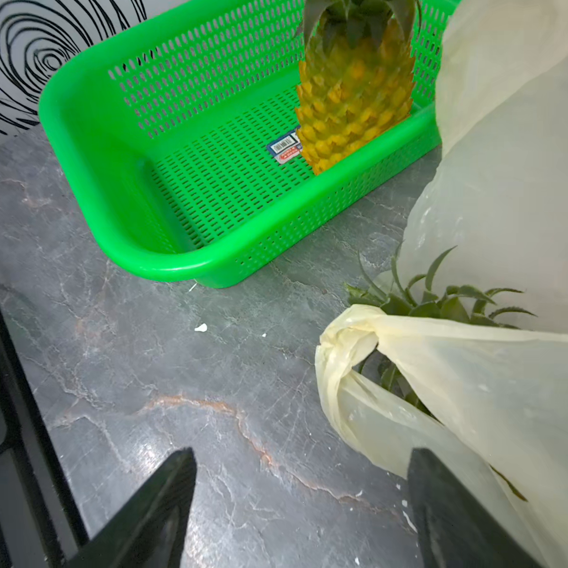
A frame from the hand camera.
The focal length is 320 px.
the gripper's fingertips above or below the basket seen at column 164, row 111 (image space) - below
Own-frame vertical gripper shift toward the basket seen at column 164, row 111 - up
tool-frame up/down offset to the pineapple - up 4 inches
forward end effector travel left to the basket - 13 inches
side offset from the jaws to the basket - left 6 inches
